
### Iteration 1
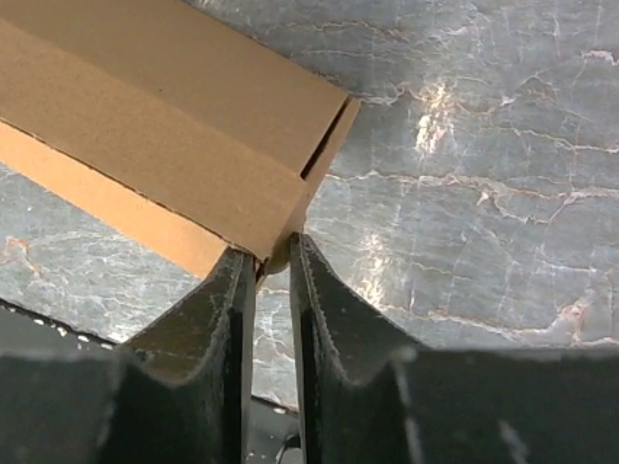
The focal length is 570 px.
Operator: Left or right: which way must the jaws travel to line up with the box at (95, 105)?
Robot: left

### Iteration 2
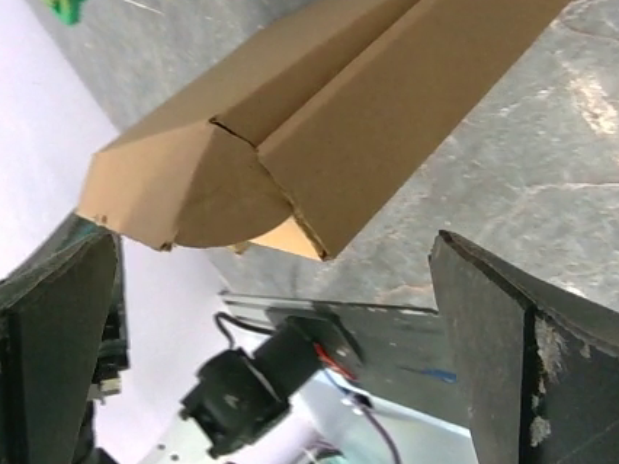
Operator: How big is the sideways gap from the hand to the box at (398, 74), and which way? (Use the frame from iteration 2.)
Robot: right: 3.2 centimetres
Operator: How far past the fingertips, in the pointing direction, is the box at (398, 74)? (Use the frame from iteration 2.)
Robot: 2.7 centimetres
